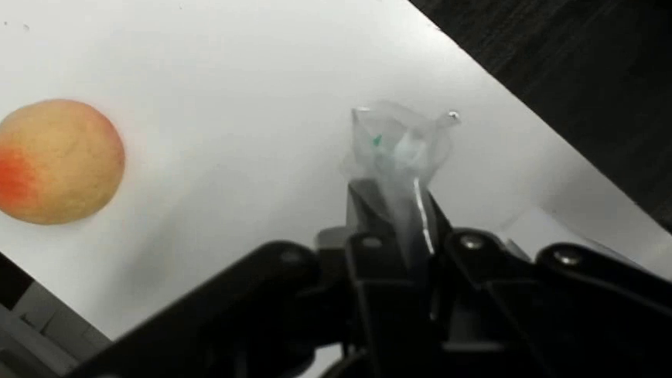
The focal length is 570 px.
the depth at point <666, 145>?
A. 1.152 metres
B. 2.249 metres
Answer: A
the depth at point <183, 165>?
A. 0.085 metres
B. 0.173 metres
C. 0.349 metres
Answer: C
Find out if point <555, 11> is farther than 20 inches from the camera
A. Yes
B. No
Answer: A
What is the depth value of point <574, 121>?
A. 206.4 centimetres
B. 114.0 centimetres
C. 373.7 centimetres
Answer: B
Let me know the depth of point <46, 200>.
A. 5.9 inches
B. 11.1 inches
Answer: B
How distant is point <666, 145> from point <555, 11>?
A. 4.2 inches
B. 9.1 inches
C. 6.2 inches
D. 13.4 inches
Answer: D
